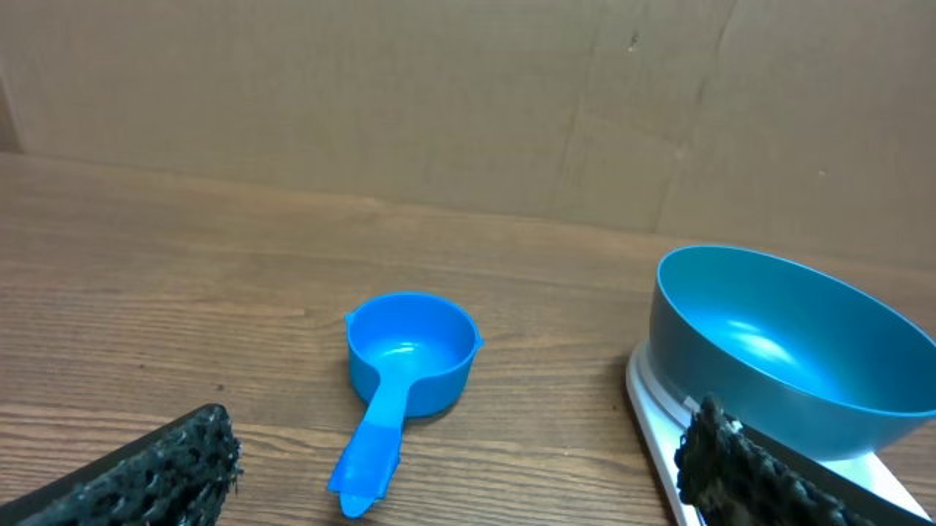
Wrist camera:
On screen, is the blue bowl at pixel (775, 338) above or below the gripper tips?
above
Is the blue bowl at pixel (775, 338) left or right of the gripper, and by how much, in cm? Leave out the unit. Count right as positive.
23.9
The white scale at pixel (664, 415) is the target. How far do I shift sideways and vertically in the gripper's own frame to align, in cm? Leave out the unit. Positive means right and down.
[13.0, 15.6]
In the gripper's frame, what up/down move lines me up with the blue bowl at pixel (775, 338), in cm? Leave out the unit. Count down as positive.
14.1
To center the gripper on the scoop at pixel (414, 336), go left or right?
left
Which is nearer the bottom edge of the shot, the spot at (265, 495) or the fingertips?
the spot at (265, 495)
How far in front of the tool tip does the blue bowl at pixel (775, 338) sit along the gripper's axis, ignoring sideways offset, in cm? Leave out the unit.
23.5
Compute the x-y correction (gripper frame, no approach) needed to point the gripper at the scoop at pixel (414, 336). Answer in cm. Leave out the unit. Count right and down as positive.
[-4.2, 13.5]
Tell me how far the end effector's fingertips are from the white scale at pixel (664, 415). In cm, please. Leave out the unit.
26.3
